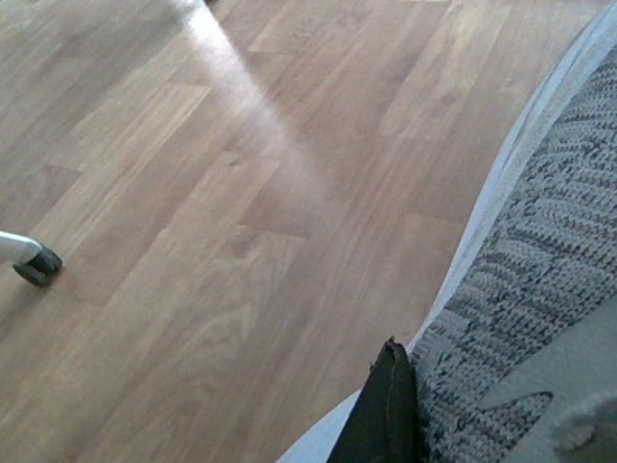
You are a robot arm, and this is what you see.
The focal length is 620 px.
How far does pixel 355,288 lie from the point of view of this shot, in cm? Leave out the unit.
71.7
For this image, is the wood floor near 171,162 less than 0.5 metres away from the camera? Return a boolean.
False
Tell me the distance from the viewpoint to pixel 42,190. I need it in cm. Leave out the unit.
107.2
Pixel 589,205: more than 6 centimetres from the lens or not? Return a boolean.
True
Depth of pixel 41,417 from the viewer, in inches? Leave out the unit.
29.6
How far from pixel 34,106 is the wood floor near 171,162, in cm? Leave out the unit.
46.7
